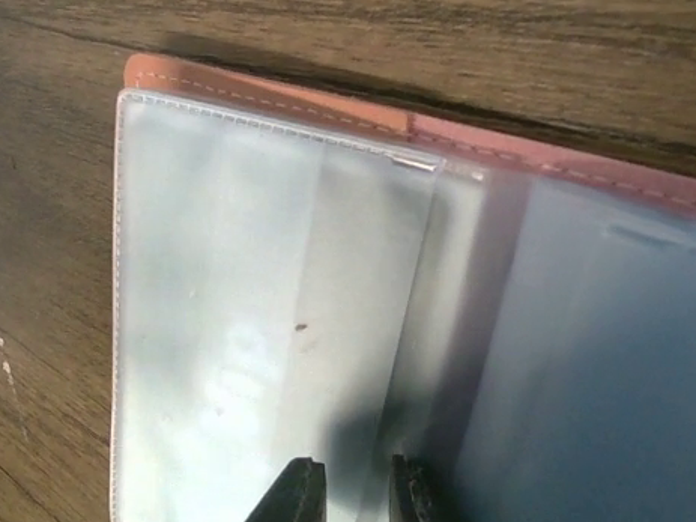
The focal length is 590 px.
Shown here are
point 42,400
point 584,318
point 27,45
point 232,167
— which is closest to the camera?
point 584,318

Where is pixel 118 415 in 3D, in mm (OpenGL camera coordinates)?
(-47, -32, -119)

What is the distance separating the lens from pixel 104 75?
12.4 cm

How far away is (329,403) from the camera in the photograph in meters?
0.09

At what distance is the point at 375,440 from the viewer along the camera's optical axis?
0.09 metres

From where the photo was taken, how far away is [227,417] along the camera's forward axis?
10.3cm

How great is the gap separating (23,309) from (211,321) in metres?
0.09

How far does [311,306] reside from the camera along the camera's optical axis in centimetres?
8.8

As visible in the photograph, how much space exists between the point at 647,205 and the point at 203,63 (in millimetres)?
77

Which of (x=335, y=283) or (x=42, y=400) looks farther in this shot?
(x=42, y=400)

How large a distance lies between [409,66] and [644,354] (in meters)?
0.05

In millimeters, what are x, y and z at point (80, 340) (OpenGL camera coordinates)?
(-68, -20, -147)

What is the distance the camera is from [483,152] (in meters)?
0.07

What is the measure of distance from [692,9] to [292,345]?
0.221ft

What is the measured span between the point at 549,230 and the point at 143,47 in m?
0.09

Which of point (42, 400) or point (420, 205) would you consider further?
point (42, 400)

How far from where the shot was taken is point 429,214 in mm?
76

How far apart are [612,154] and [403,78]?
3.1 centimetres

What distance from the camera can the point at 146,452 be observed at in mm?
117

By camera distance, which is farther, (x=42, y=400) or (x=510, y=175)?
(x=42, y=400)

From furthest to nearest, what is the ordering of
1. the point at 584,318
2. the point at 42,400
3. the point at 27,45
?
the point at 42,400 → the point at 27,45 → the point at 584,318

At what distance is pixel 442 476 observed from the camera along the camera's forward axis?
8.4cm

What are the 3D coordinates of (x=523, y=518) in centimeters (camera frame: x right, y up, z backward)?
(2.4, -3.5, -7.7)
